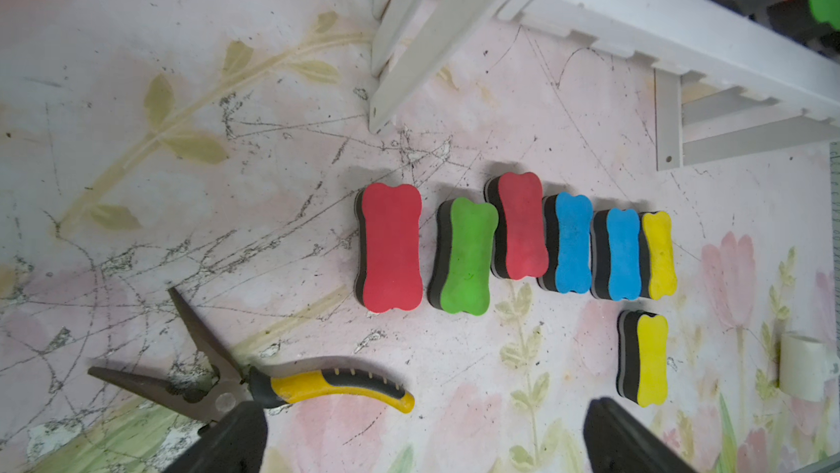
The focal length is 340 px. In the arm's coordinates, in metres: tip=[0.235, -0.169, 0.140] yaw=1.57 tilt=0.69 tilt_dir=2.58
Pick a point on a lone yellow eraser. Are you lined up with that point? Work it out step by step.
Lone yellow eraser: pixel (651, 359)
Going straight down, the gripper lands at: (344, 334)
Gap right in the picture ≈ 0.255 m
Gap up in the picture ≈ -0.036 m
Picture right, in the arm's axes = (cos(yaw), sin(yaw)) = (cos(1.57), sin(1.57)) = (0.001, 1.000)
Picture up, in the arm's axes = (-sin(yaw), cos(yaw)) = (-1.000, 0.001)
Move = gap right × picture right + gap up × picture up = 0.255 × (0.001, 1.000) + (-0.036) × (-1.000, 0.001) = (0.036, 0.255) m
New position = tip + move = (0.235, -0.169) + (0.036, 0.255) = (0.271, 0.086) m
Distance to move = √(0.036² + 0.255²) = 0.258 m
Lined up (within 0.02 m)? 0.258 ≥ 0.02, so no
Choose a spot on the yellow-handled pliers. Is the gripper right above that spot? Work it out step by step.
Yellow-handled pliers: pixel (334, 384)
Going straight down, the gripper lands at: (344, 334)
Gap right in the picture ≈ -0.008 m
Gap up in the picture ≈ -0.022 m
Picture right, in the arm's axes = (cos(yaw), sin(yaw)) = (cos(1.57), sin(1.57)) = (0.001, 1.000)
Picture up, in the arm's axes = (-sin(yaw), cos(yaw)) = (-1.000, 0.001)
Move = gap right × picture right + gap up × picture up = -0.008 × (0.001, 1.000) + (-0.022) × (-1.000, 0.001) = (0.022, -0.008) m
New position = tip + move = (0.235, -0.169) + (0.022, -0.008) = (0.257, -0.177) m
Distance to move = √(0.022² + (-0.008)²) = 0.023 m
Lined up (within 0.02 m)? 0.023 ≥ 0.02, so no
